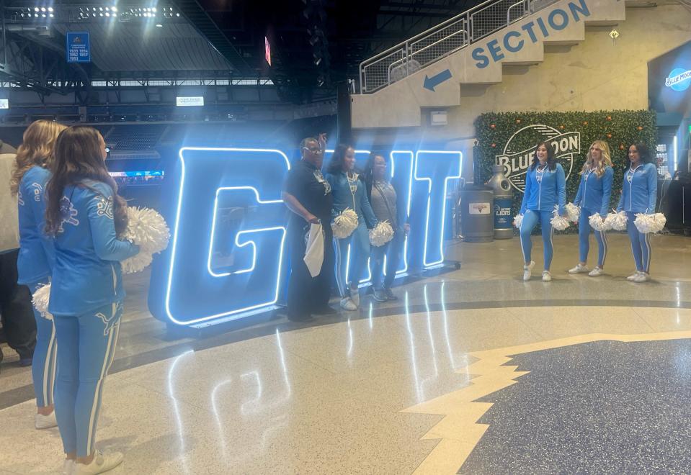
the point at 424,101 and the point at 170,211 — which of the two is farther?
the point at 424,101

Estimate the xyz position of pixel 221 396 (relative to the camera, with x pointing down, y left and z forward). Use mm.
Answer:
(977, 759, 3668)

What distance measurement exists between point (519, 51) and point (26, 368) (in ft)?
35.1

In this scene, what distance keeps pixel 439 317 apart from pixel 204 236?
7.39 ft

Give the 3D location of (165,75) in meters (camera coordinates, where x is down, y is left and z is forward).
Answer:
(-7.44, 8.25, 27.44)

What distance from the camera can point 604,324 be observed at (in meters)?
5.11

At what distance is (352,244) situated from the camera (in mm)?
6078

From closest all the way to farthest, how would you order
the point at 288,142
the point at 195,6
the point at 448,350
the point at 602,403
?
the point at 602,403, the point at 448,350, the point at 195,6, the point at 288,142

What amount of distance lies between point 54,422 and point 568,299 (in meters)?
4.84

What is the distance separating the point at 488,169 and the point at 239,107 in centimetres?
1992

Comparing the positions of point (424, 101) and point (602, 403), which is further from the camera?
point (424, 101)

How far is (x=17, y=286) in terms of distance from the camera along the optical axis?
440 cm

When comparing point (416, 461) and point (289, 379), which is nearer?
point (416, 461)

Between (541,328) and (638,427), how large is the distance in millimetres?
2042

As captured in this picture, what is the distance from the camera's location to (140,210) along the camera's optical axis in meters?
2.89

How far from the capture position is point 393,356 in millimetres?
4383

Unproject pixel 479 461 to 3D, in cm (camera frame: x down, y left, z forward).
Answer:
(102, -61, 273)

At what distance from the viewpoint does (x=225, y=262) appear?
7543 millimetres

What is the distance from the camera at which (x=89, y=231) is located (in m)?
2.50

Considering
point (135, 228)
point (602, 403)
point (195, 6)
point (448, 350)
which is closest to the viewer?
point (135, 228)

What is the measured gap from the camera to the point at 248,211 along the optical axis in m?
6.00

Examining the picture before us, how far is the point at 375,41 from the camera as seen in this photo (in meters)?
20.7

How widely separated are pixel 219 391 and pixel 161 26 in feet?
57.5
